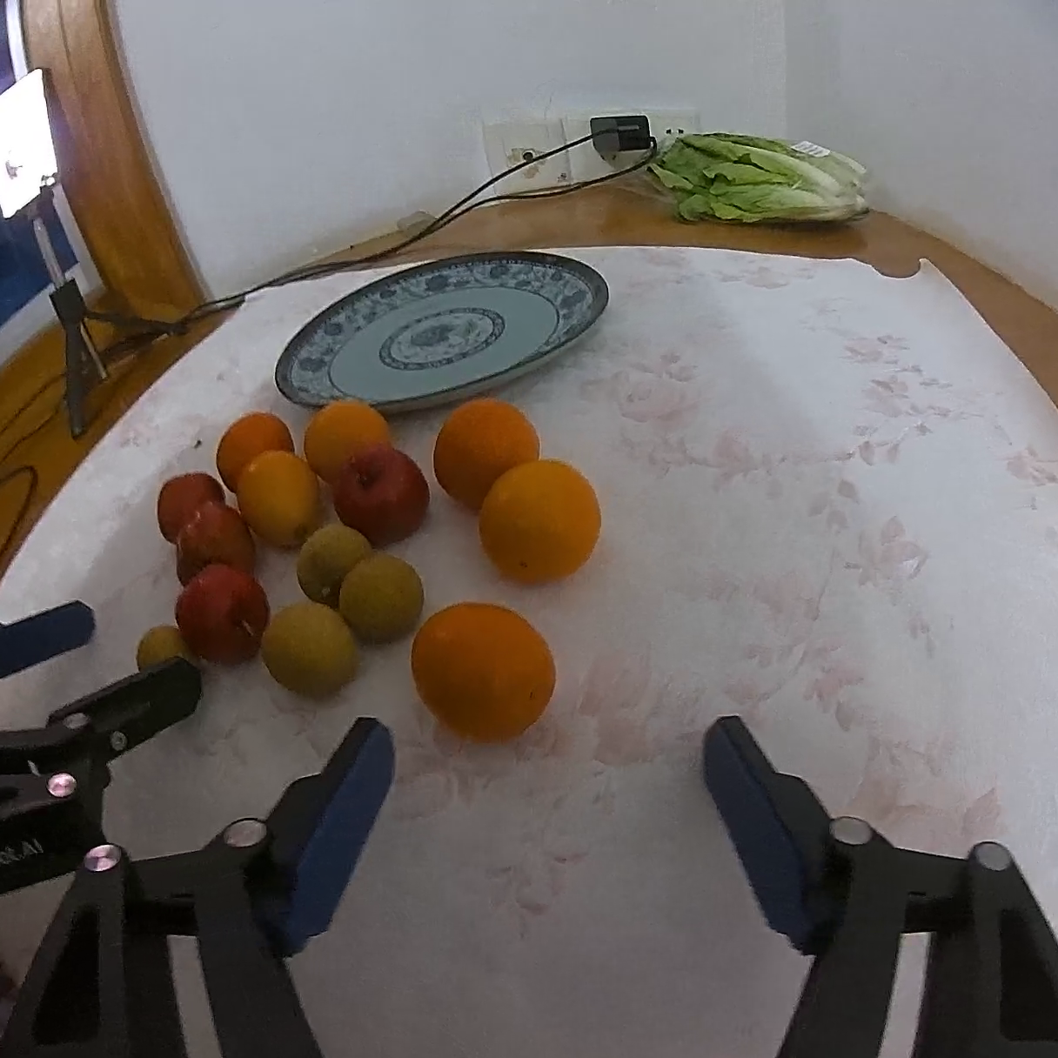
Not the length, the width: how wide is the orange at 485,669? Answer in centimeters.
3.5 centimeters

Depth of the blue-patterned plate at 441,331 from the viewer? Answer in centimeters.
26.0 centimeters

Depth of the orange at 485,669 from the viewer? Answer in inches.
4.5 inches

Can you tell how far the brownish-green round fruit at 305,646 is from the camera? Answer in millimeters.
133 millimeters

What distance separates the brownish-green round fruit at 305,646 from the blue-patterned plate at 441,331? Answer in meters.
0.198 meters

